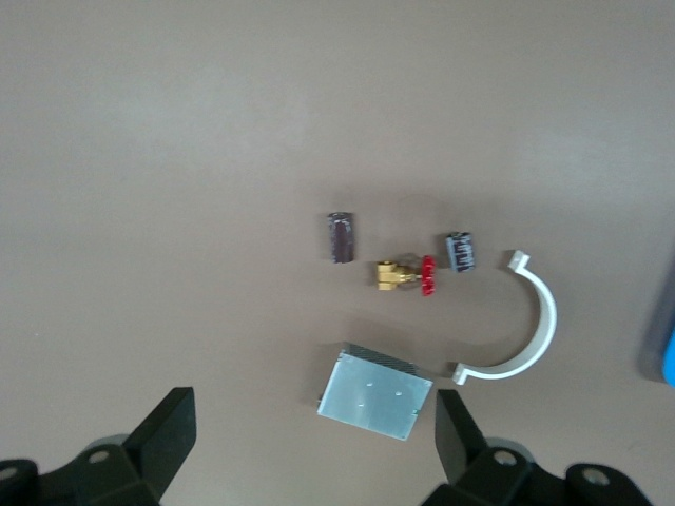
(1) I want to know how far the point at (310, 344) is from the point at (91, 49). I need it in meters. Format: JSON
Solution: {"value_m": 0.459}
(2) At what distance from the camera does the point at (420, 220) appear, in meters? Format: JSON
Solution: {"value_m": 0.534}
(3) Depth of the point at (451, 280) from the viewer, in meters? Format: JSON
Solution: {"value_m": 0.552}
